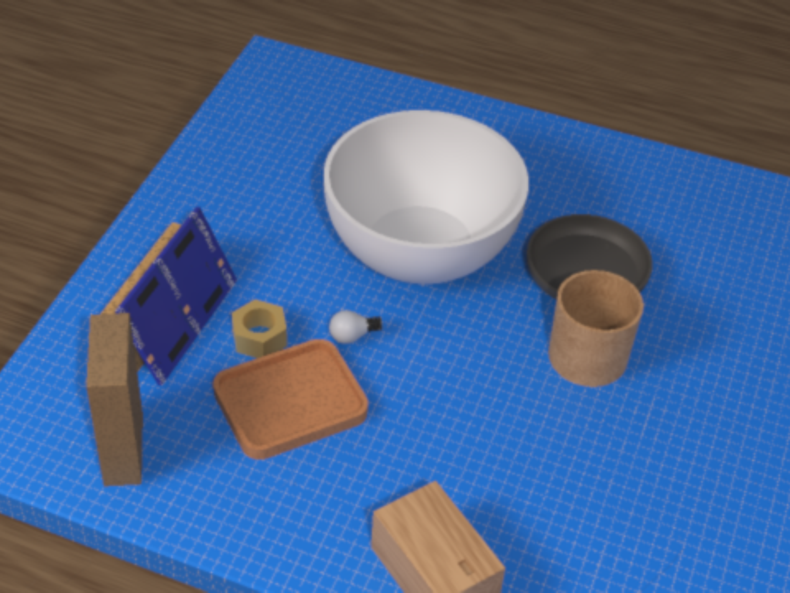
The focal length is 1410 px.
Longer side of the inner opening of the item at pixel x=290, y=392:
3.5 in
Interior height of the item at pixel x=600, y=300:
2.3 in
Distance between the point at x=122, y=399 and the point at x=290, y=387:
6.4 in
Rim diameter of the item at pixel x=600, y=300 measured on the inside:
2.2 in
